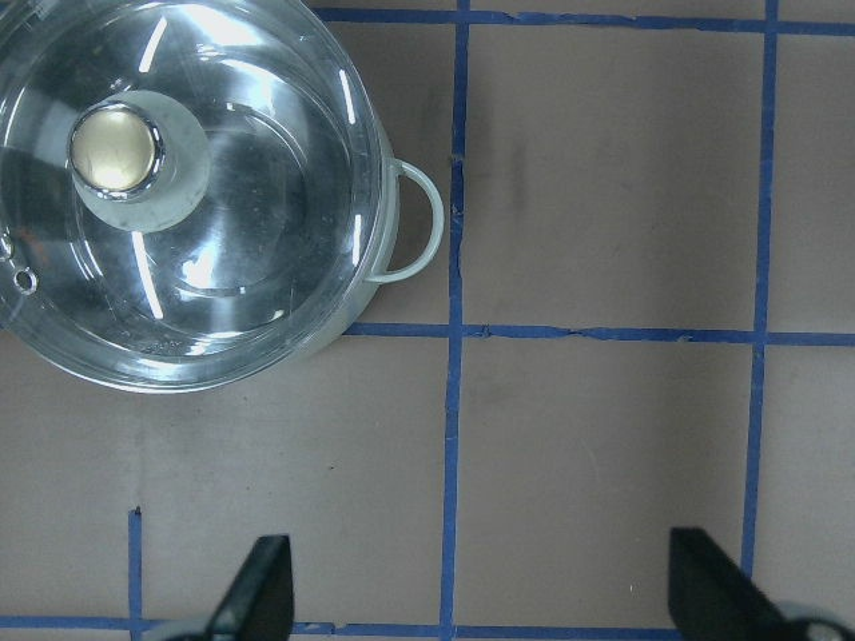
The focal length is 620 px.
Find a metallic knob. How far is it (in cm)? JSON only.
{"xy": [114, 150], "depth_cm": 27.9}
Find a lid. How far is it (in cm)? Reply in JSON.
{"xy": [191, 166], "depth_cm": 30.4}
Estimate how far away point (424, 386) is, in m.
0.479
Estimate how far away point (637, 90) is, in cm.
47.1
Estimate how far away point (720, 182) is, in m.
0.475
